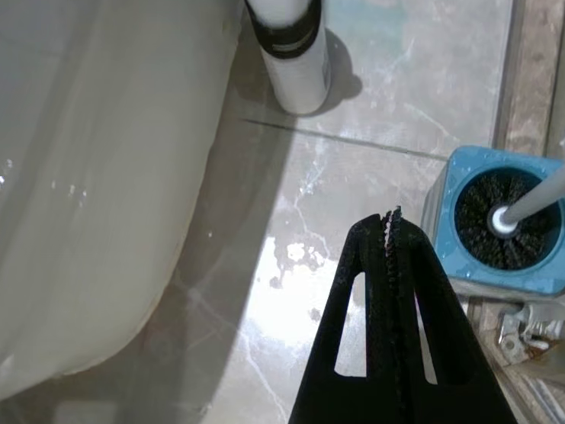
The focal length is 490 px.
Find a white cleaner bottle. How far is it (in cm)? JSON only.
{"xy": [284, 4], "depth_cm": 37.7}
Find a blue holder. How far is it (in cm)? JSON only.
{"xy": [542, 279], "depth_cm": 37.5}
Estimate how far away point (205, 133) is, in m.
0.543
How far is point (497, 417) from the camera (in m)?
0.078
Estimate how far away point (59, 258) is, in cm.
34.3
